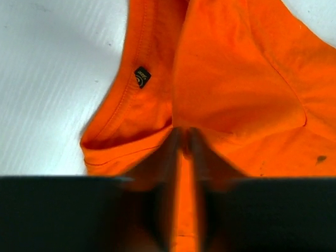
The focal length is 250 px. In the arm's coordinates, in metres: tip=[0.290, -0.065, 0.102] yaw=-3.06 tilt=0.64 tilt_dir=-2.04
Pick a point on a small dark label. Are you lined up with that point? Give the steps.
Small dark label: pixel (142, 77)
Spot straight below the gripper: (150, 91)
Offset right in the picture ≈ -0.008 m
Offset up in the picture ≈ 0.016 m
Picture right, in the arm's axes = (cos(yaw), sin(yaw)) = (cos(-3.06), sin(-3.06)) = (-0.997, -0.082)
Picture up, in the arm's axes = (-sin(yaw), cos(yaw)) = (0.082, -0.997)
Move = offset right × picture right + offset up × picture up = -0.008 × (-0.997, -0.082) + 0.016 × (0.082, -0.997) = (0.009, -0.015) m
New position = tip + move = (0.290, -0.065) + (0.009, -0.015) = (0.299, -0.080) m
Distance to move = √(0.009² + (-0.015)²) = 0.017 m
Lined up (within 0.02 m)? 0.017 < 0.02, so yes
